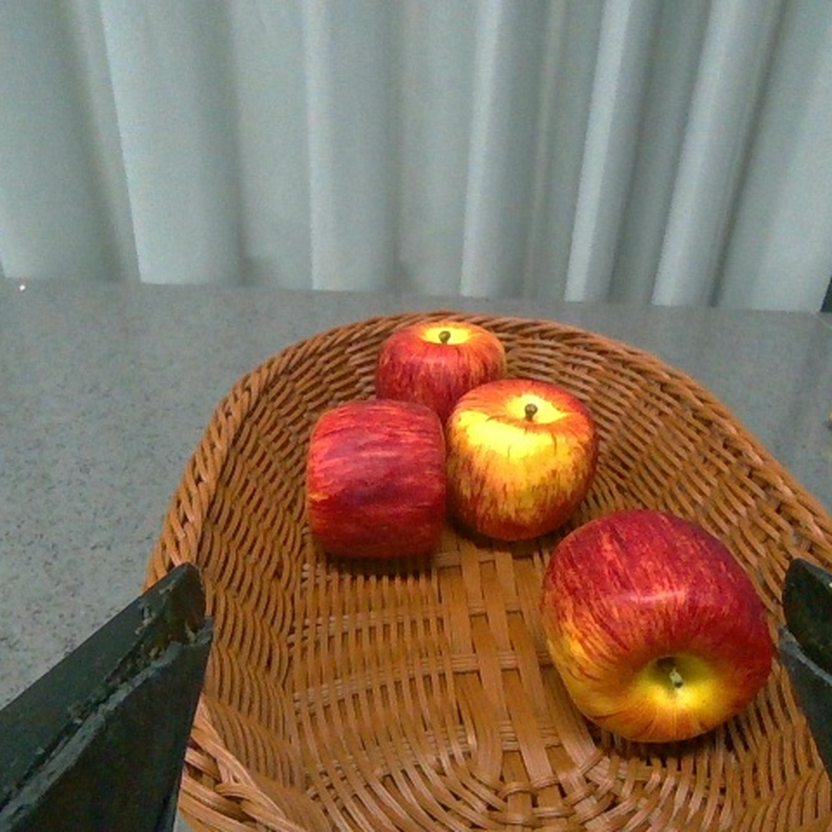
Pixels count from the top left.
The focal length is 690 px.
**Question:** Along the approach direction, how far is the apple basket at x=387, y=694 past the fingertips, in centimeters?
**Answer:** 8.9 cm in the pointing direction.

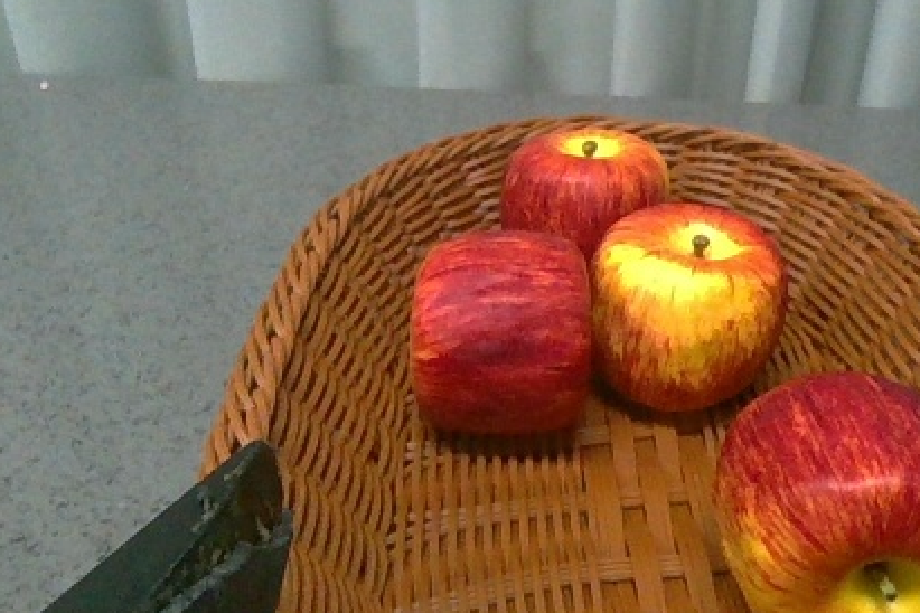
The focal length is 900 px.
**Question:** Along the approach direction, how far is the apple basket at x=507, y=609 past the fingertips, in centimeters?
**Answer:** 8.9 cm in the pointing direction.

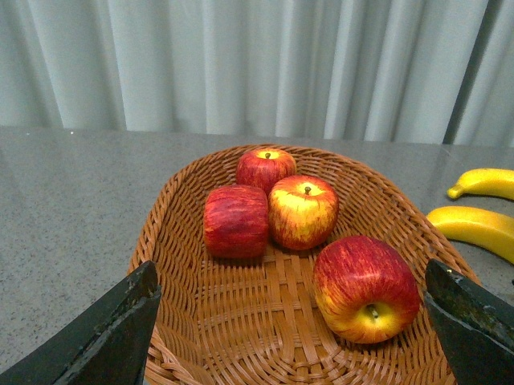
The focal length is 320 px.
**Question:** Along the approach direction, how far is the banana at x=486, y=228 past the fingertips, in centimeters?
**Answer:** 20.3 cm in the pointing direction.

